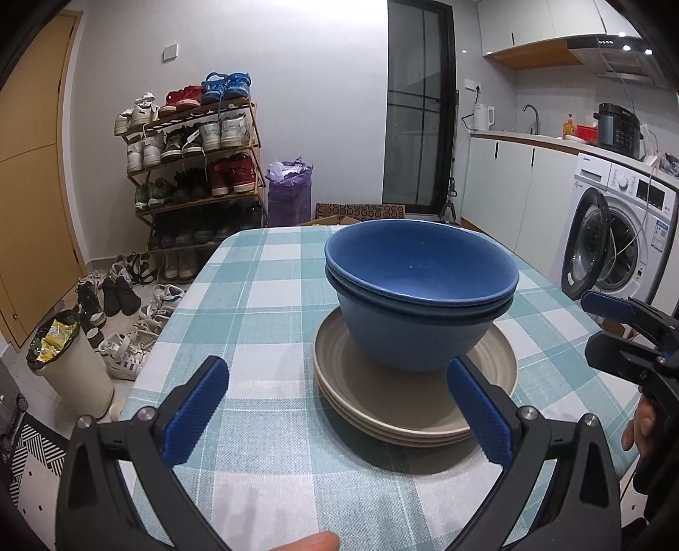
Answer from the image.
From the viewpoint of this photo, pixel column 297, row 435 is 18.6 cm away.
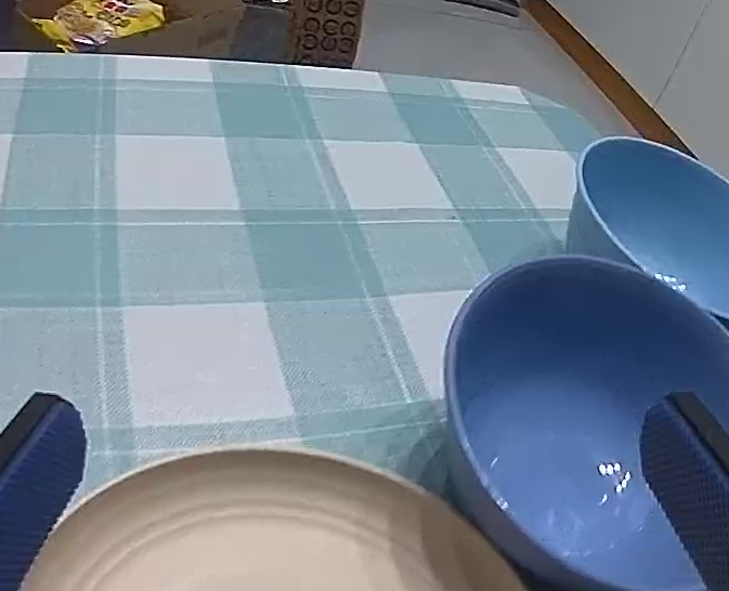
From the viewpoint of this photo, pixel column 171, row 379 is 31.4 cm away.
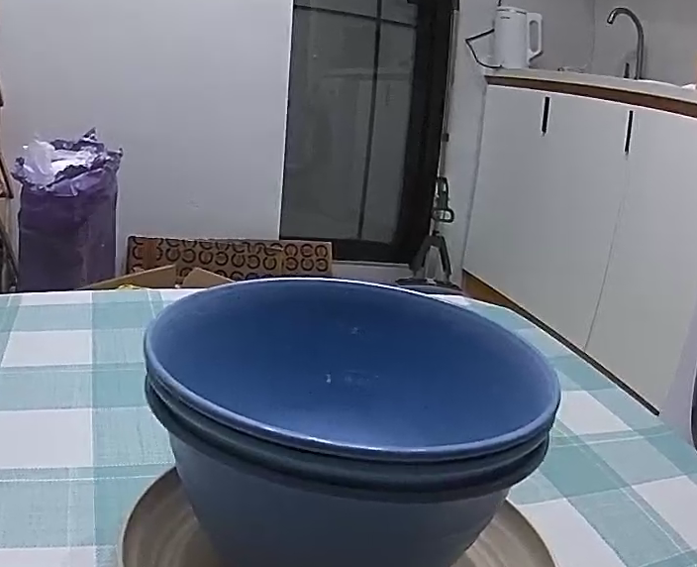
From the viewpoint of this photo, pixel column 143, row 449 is 35.5 cm away.
